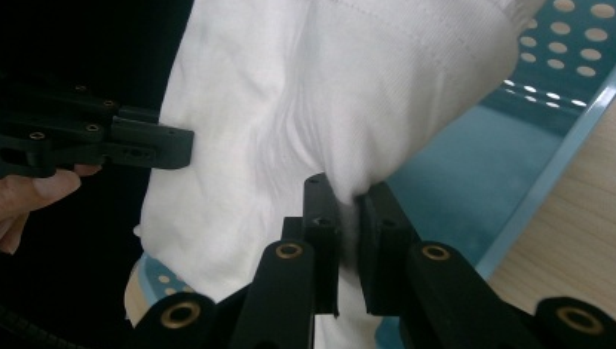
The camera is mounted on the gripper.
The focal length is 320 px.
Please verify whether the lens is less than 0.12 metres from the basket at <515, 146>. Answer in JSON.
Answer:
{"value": false}
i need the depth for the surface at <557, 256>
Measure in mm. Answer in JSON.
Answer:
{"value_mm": 180}
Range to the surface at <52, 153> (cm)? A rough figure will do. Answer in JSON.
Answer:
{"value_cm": 14}
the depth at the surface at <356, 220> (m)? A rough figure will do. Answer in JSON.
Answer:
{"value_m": 0.09}
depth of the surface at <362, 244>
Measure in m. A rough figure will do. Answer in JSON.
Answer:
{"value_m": 0.09}
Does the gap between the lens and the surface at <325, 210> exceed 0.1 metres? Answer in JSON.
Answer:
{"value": false}
